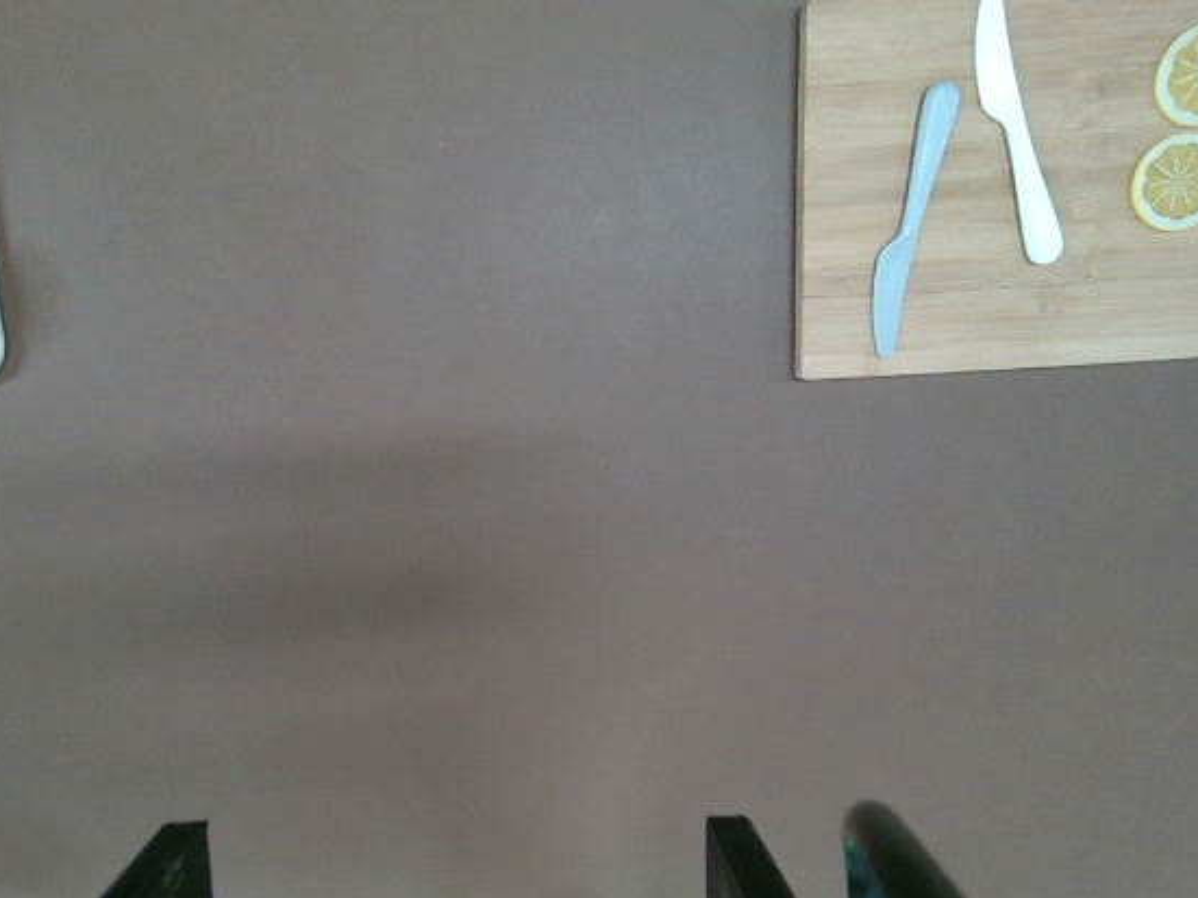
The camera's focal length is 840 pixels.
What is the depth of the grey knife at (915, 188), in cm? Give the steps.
Actual size ≈ 17.4 cm
Edge pixels: (874, 351), (943, 81)
Size in pixels = √((943 − 874)² + (351 − 81)²) = 279 px
Depth = focal length × actual size / size in pixels = 840 × 17.4 / 279 = 52.4 cm
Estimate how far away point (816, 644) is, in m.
0.644
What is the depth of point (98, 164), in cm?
57.6
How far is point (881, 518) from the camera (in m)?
0.618
